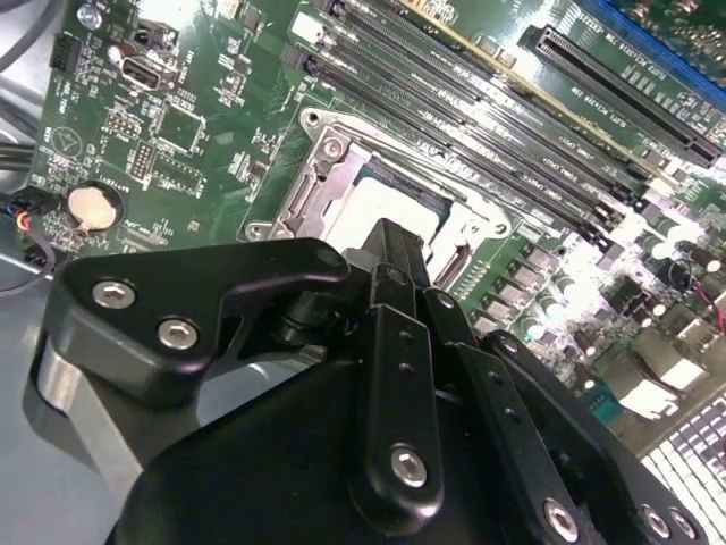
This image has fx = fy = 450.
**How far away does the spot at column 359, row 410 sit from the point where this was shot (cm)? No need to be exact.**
8

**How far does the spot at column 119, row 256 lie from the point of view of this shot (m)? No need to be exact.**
0.08

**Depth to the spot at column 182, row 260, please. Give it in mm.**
88

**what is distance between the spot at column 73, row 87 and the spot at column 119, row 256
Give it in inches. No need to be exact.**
5

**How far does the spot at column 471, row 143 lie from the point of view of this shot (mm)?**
184

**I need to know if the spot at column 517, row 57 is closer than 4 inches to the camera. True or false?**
False

